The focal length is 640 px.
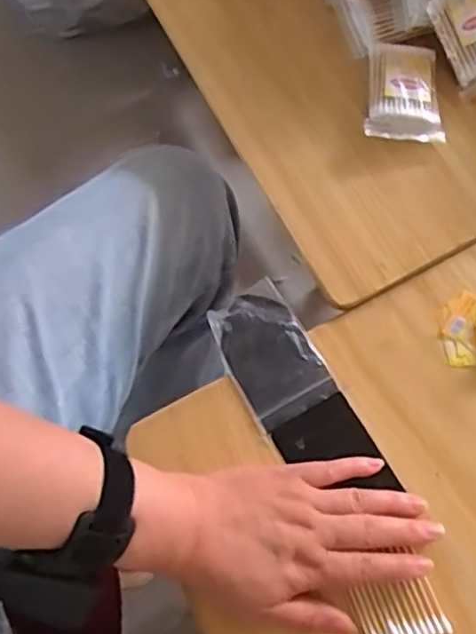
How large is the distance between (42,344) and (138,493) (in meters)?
0.170

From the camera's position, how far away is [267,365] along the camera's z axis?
476 mm

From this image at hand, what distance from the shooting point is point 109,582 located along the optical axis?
1.759 ft

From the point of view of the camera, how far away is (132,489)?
1.274 feet

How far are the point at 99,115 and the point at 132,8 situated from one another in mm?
211

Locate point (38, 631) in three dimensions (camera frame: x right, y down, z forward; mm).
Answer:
(-147, 232, 519)

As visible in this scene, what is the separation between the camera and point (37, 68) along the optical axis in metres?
1.311

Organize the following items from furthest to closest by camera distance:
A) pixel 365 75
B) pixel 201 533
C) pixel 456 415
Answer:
pixel 365 75 → pixel 456 415 → pixel 201 533

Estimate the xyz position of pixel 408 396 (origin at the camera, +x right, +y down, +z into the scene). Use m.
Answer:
(0.126, 0.057, 0.468)

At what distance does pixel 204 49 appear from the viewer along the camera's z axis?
0.589 meters

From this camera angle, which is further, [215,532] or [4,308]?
[4,308]

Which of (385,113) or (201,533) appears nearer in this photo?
(201,533)

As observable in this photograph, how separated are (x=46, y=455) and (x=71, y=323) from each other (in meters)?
0.165

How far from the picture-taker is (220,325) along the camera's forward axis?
0.486 m

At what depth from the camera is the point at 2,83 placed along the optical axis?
54.27 inches

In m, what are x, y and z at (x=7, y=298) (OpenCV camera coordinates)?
(-0.174, -0.016, 0.504)

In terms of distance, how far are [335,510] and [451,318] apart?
164mm

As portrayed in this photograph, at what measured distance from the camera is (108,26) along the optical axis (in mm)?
1180

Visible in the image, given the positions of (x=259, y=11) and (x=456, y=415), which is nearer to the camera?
(x=456, y=415)

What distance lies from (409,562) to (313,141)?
33.2 cm

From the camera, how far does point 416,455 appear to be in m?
0.456

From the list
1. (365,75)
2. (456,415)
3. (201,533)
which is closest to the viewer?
(201,533)

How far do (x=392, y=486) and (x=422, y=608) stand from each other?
0.250 ft
